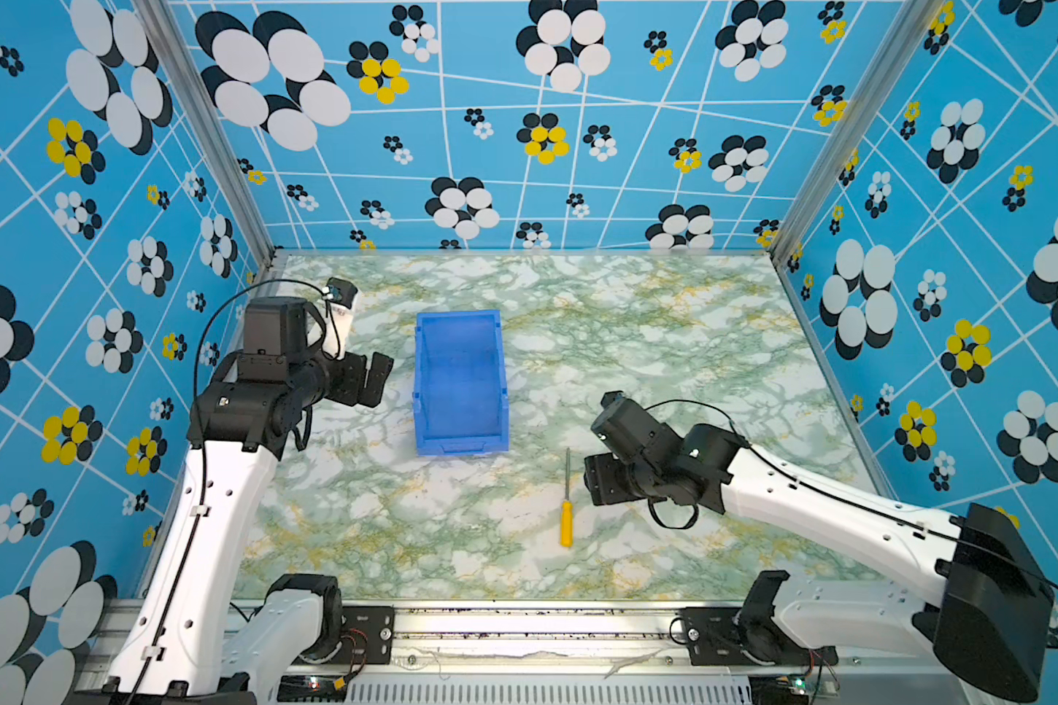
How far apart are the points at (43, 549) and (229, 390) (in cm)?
42.4
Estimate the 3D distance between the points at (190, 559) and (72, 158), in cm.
58.3
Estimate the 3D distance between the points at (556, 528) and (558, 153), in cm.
69.5
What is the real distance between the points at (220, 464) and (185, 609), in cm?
10.7
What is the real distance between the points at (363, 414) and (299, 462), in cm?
13.1
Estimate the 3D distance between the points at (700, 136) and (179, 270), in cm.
100.3
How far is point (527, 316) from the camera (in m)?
1.114
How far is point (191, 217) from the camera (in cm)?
100.7
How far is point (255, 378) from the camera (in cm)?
53.4
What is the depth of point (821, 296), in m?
1.113
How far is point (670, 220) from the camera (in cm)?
119.9
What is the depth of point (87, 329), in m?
0.731
